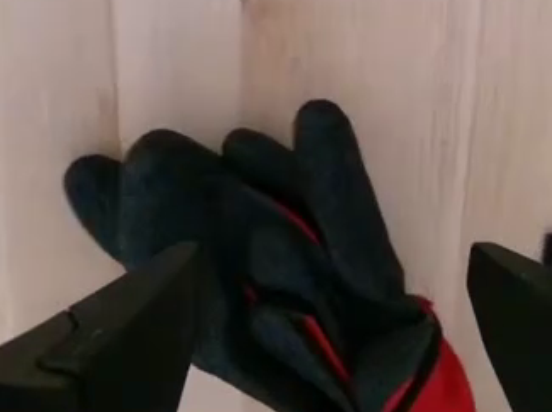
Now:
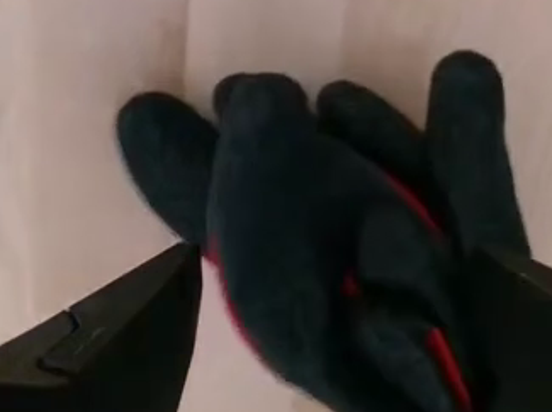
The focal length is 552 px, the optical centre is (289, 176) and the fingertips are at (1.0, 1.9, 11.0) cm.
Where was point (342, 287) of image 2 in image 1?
[242, 292]
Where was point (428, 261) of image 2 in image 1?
[304, 267]
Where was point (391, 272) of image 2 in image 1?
[274, 277]
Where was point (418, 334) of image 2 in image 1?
[297, 323]
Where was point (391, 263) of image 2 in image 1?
[272, 270]
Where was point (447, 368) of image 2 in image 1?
[323, 348]
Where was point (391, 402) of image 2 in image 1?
[284, 379]
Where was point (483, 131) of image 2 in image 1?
[332, 163]
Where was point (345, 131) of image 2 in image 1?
[239, 169]
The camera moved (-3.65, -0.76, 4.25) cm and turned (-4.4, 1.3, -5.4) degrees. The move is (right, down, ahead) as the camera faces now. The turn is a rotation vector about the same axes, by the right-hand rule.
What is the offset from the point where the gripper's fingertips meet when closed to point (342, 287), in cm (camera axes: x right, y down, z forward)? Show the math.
In image 1: (242, 292)
Lens distortion: small
With the camera's turn undone = (242, 292) rotated by (4.4, -1.3, 5.4) degrees = (221, 243)
Shift in x = 221 - 342 = -121 px
Pixels from centre = 221 - 289 = -68 px
Depth = (focal length × move right - pixels from centre × move ahead) / shift = (552 × (-3.65) - (-68) × 4.25) / (-121) = (-2014.8 - (-289)) / (-121) = -1725.8 / (-121) = 14.3 cm
Right of the camera = (x - centre x) × depth / focal length = (342 - 289) × 14.3 / 552 = 1.4 cm
Down from the camera = (y - centre y) × depth / focal length = (287 - 176) × 14.3 / 552 = 2.9 cm
Offset = (right, down, depth) - fingertips = (1.4, 2.9, 14.3) - (1.0, 1.9, 11.0) = (0.4, 1.0, 3.3) cm
Would closing now pinch that exact spot? no
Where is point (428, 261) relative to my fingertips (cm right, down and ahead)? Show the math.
In image 1: (304, 267)
Lens distortion: small
With the camera's turn undone = (304, 267) rotated by (4.4, -1.3, 5.4) degrees = (285, 224)
Shift in x = 285 - 428 = -143 px
Pixels from centre = 285 - 289 = -4 px
Depth = (focal length × move right - pixels from centre × move ahead) / shift = (552 × (-3.65) - (-4) × 4.25) / (-143) = (-2014.8 - (-17)) / (-143) = -1997.8 / (-143) = 14.0 cm
Right of the camera = (x - centre x) × depth / focal length = (428 - 289) × 14.0 / 552 = 3.5 cm
Down from the camera = (y - centre y) × depth / focal length = (261 - 176) × 14.0 / 552 = 2.2 cm
Offset = (right, down, depth) - fingertips = (3.5, 2.2, 14.0) - (1.0, 1.9, 11.0) = (2.5, 0.3, 3.0) cm
Would closing now pinch that exact spot? no
